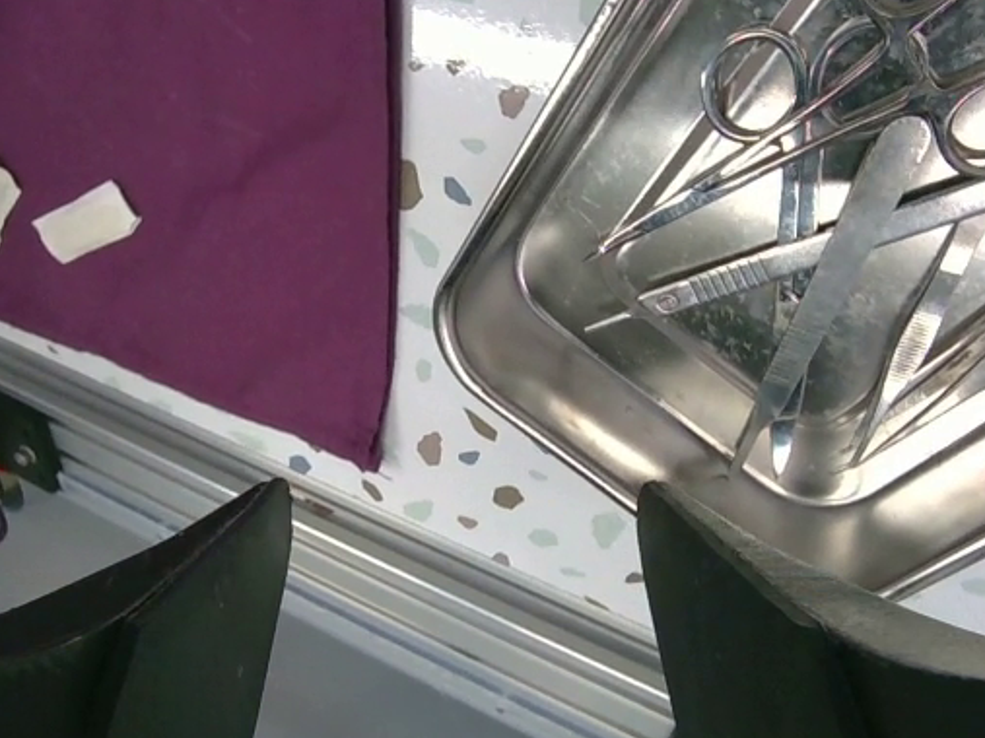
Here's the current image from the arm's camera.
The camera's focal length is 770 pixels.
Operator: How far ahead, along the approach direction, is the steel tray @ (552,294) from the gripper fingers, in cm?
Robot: 11.3 cm
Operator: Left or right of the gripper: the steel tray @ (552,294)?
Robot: Right
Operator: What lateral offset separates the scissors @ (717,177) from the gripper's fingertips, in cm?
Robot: 7.0 cm to the right
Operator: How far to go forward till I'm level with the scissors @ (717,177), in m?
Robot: 0.102 m
